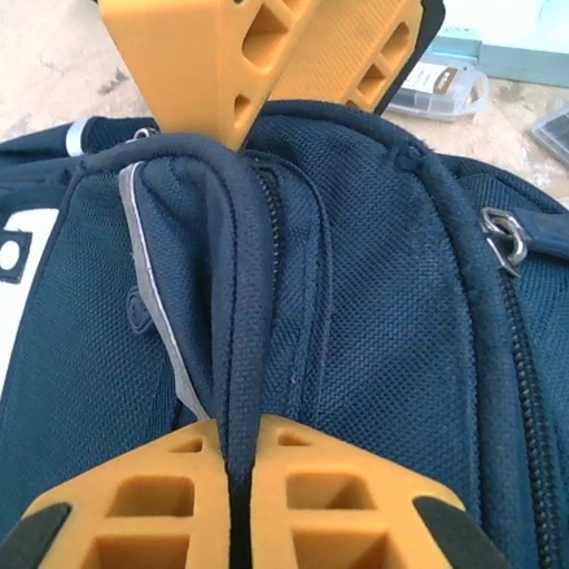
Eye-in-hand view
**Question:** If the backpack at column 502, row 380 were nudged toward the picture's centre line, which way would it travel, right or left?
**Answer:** left

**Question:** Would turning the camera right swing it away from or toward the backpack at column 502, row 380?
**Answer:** toward

